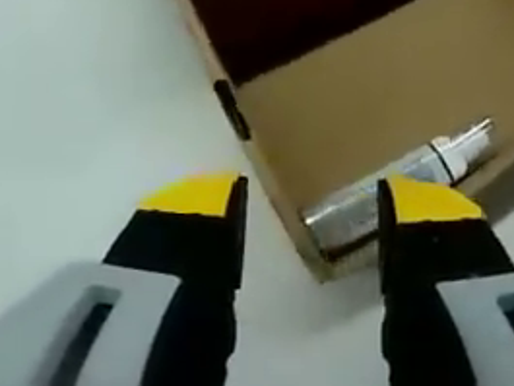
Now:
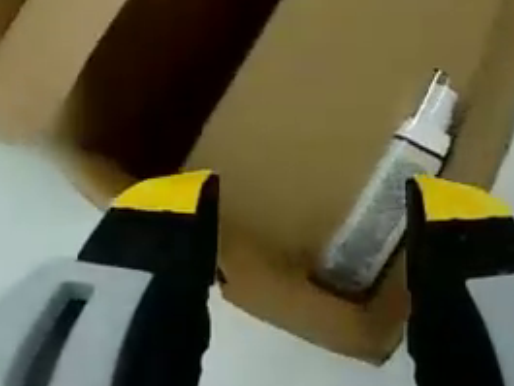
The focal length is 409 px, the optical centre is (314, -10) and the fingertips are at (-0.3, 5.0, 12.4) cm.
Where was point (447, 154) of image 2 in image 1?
[459, 179]
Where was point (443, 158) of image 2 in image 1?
[454, 180]
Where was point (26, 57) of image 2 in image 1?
out of view
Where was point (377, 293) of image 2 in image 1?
[344, 258]
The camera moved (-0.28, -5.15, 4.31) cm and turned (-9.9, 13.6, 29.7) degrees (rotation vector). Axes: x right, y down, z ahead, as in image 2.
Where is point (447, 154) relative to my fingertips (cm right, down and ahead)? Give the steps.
In image 1: (459, 179)
Lens distortion: significant, but it mostly cancels in the depth
With the camera's turn undone = (459, 179) rotated by (9.9, -13.6, -29.7) degrees = (404, 31)
Disparity in y = 31 − 154 = -123 px
Pixels from centre = 31 − (-10) = 41 px
Depth = (focal length × move down − pixels from centre × move ahead) ÷ disparity = (409 × (-5.15) − 41 × 4.31) ÷ (-123) = (-2106.35 − 176.71) ÷ (-123) = -2283.06 ÷ (-123) = 18.6 cm
Right of the camera ≈ 6.7 cm
Down from the camera ≈ 8.2 cm
From the fingertips = (right, down, depth) − fingertips = (6.7, 8.2, 18.6) − (-0.3, 5.0, 12.4) = (7.0, 3.2, 6.2) cm
Between the fingers? no
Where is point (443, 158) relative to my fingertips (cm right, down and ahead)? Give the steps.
In image 1: (454, 180)
Lens distortion: significant, but it mostly cancels in the depth
With the camera's turn undone = (454, 180) rotated by (9.9, -13.6, -29.7) degrees = (401, 34)
Disparity in y = 34 − 158 = -124 px
Pixels from centre = 34 − (-10) = 44 px
Depth = (focal length × move down − pixels from centre × move ahead) ÷ disparity = (409 × (-5.15) − 44 × 4.31) ÷ (-124) = (-2106.35 − 189.64) ÷ (-124) = -2295.99 ÷ (-124) = 18.5 cm
Right of the camera ≈ 6.4 cm
Down from the camera ≈ 8.4 cm
From the fingertips = (right, down, depth) − fingertips = (6.4, 8.4, 18.5) − (-0.3, 5.0, 12.4) = (6.7, 3.4, 6.1) cm
Between the fingers? no
